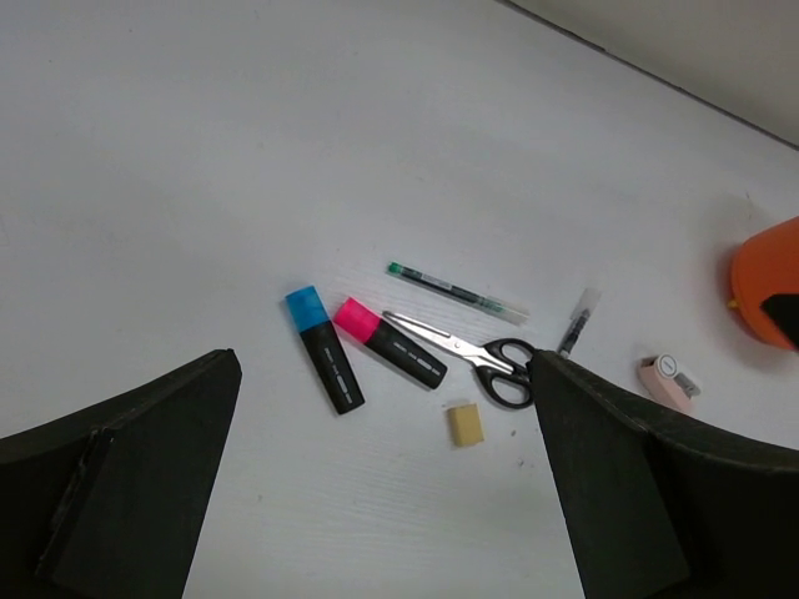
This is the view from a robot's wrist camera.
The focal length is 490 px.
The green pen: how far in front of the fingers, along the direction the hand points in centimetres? 20.5
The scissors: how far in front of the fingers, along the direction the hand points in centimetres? 15.6
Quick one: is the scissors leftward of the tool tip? no
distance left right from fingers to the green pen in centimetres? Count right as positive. 8.5
